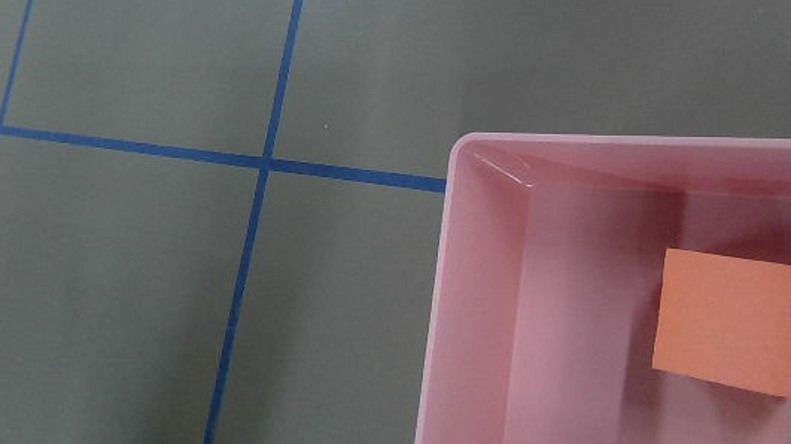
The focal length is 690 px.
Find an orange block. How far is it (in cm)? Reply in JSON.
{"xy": [729, 318], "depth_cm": 34.5}
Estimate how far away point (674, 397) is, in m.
0.395
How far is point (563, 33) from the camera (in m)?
0.475
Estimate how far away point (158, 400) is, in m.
0.588
